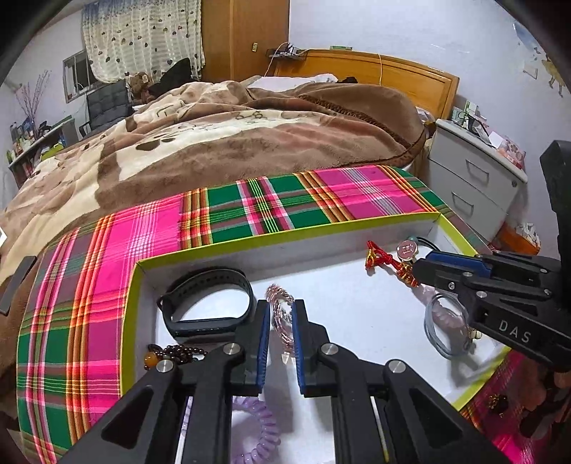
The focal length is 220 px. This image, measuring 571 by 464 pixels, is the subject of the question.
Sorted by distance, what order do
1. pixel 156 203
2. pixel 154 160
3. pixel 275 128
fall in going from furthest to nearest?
pixel 275 128 → pixel 154 160 → pixel 156 203

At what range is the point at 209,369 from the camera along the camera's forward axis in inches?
2.53

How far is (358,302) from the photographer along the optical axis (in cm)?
15.3

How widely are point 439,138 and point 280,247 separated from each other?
2.668 ft

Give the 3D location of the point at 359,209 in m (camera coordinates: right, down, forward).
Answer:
(0.086, -0.045, 0.235)

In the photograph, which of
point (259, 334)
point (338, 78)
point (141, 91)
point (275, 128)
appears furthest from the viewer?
point (141, 91)

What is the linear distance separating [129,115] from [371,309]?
7.421 feet

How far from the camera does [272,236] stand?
155mm

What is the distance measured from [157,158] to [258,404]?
0.564m

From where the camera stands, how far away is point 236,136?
20.82 inches

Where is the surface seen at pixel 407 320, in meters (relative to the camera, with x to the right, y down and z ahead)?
(0.095, 0.054, 0.142)

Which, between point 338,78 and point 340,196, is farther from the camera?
point 338,78

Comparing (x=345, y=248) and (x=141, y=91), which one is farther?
(x=141, y=91)

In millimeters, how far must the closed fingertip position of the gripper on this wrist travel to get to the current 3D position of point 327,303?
39

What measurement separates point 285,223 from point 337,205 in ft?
0.224

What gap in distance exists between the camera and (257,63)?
4.368 feet

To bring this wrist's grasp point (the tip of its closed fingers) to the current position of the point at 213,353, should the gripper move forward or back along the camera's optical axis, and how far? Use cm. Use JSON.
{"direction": "back", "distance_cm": 5.7}

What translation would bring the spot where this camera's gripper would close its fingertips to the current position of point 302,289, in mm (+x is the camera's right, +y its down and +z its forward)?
(14, -5, 29)

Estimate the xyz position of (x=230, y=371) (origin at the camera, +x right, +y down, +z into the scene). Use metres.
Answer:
(-0.019, 0.043, 0.068)

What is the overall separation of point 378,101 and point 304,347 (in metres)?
0.862

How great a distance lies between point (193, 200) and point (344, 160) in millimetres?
368

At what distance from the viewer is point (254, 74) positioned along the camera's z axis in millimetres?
1398

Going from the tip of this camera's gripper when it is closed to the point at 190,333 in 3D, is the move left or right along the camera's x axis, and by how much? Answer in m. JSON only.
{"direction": "left", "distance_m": 0.055}

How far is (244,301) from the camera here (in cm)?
15.0

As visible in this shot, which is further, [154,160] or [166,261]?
[154,160]

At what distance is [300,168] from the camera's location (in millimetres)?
414

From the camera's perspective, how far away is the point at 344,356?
0.072m
